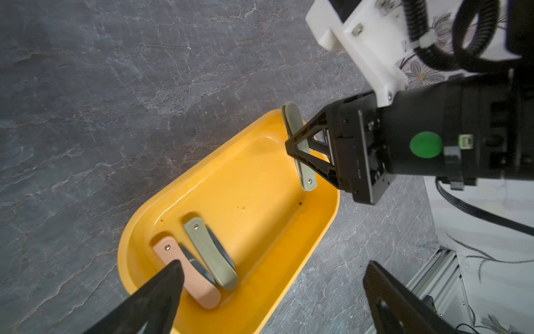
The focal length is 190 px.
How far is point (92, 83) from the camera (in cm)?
19.9
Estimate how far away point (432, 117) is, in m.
0.11
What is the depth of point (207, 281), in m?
0.22
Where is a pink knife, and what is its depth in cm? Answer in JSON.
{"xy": [191, 279], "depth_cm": 21.4}
